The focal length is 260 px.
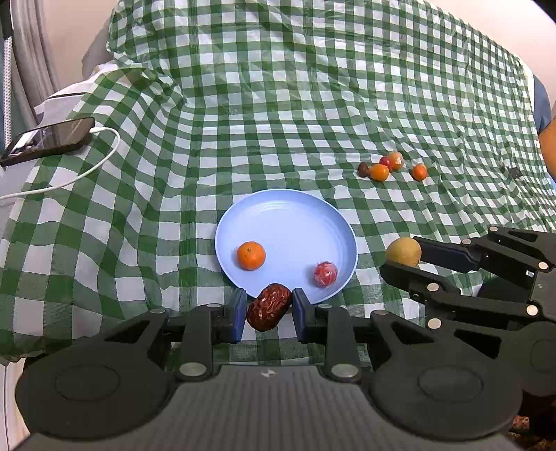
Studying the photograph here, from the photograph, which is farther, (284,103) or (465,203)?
(284,103)

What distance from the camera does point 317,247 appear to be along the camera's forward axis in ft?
1.223

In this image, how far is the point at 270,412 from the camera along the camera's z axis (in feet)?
0.147

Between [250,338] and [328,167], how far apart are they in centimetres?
36.4

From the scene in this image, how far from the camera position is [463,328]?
0.284ft

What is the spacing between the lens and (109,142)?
321 mm

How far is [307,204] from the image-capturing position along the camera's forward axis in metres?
0.415

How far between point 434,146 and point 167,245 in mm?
713

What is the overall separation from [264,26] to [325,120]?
305 mm

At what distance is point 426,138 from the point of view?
0.613m

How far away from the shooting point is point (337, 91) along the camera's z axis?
2.013 ft

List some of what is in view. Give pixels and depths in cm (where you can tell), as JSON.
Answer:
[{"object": "dark phone", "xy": [47, 140]}, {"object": "green-and-white checked cloth", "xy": [278, 104], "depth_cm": 60.4}, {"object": "white cable", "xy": [100, 163]}]

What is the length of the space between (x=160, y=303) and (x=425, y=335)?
272 mm

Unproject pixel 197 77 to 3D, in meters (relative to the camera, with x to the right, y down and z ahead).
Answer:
(-0.182, -0.385, 0.546)

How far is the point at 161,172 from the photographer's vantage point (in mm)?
413

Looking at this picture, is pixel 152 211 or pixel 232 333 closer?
pixel 232 333

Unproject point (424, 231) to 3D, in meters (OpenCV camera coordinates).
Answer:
(0.284, 0.001, 0.413)
